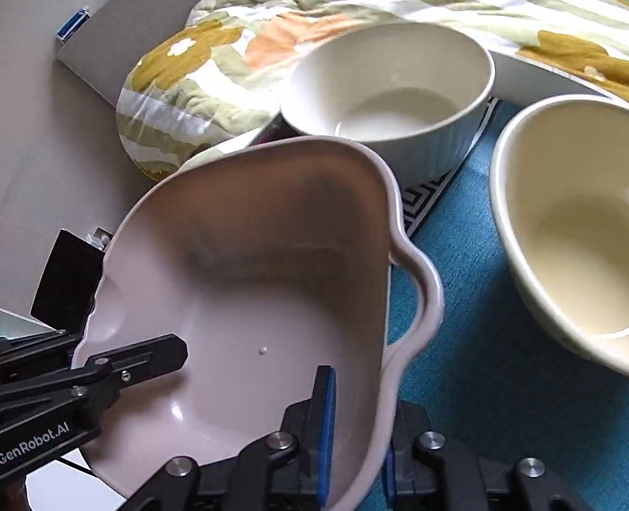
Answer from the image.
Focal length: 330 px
Find a cream bowl. Give the pixel, then the depth in centimeters. Write unknown for anything that's not in the picture. Answer: [618, 251], 9.9 cm
Locate the blue tablecloth and estimate the distance from the camera (centimeters). Write unknown for anything that's not in the picture. Answer: [565, 438], 8.8 cm
